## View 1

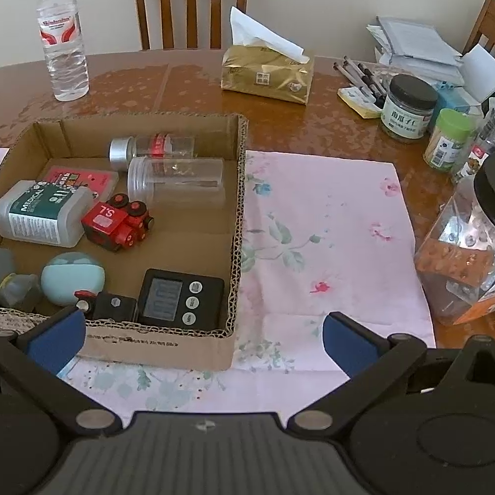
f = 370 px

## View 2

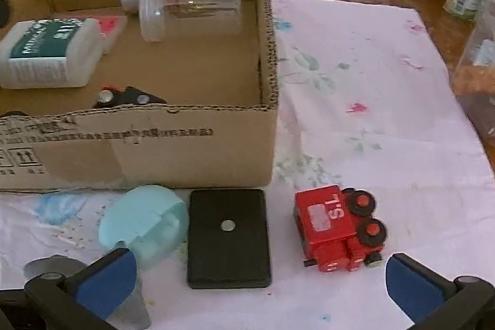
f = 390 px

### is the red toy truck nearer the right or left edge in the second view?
Right.

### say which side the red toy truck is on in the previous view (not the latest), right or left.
Left.

